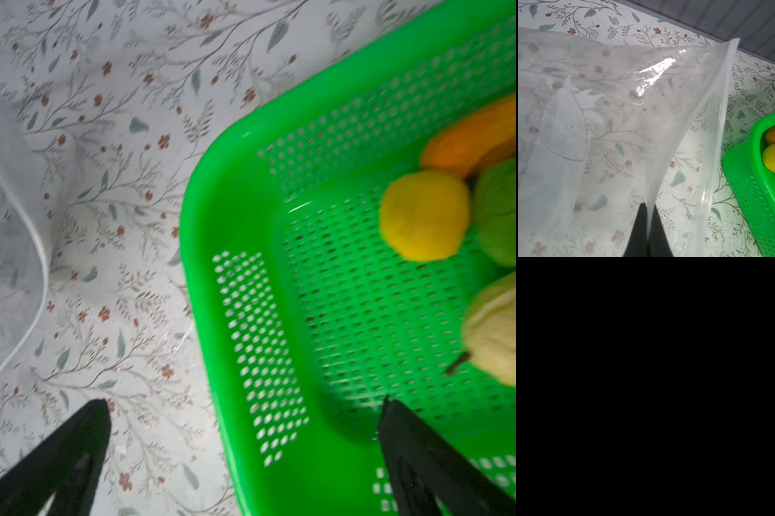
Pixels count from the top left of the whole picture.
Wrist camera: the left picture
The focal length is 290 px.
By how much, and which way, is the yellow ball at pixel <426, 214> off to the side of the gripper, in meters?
0.115 m to the right

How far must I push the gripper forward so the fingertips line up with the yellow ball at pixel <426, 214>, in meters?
0.108 m

